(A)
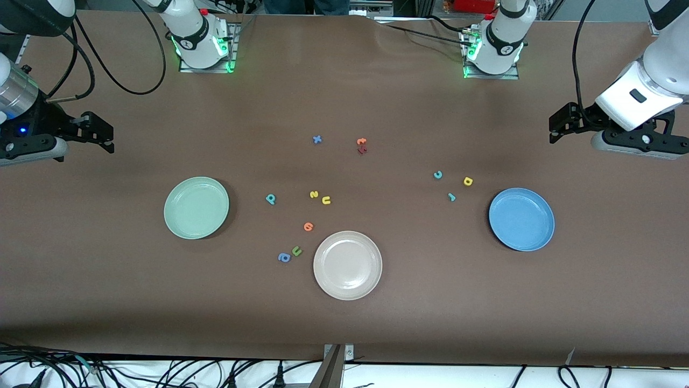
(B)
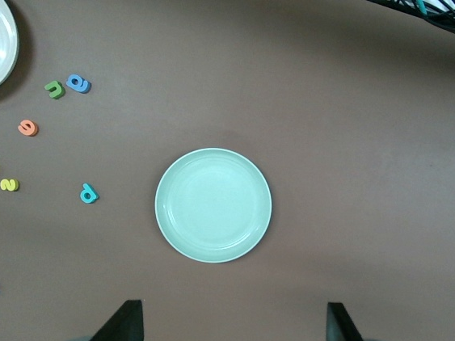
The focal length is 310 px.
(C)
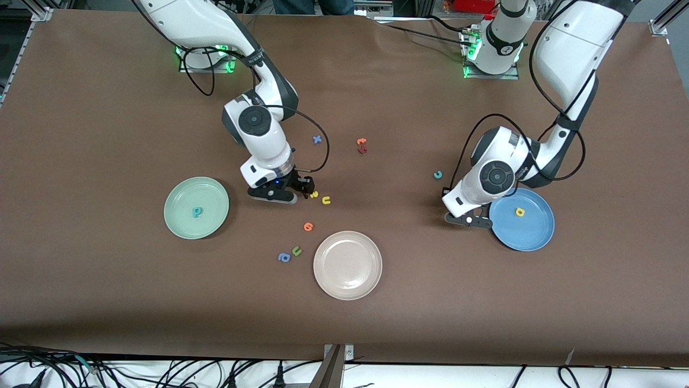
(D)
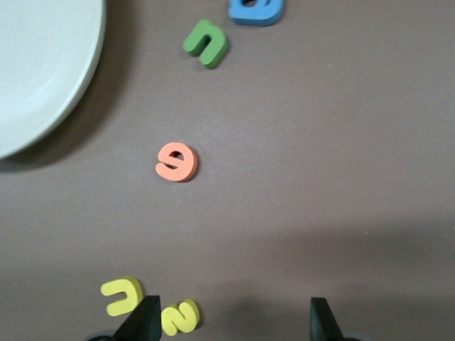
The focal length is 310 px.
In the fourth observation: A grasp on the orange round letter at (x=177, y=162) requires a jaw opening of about 2.6 centimeters.
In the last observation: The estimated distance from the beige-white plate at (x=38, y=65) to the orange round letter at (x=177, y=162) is 12.6 centimeters.
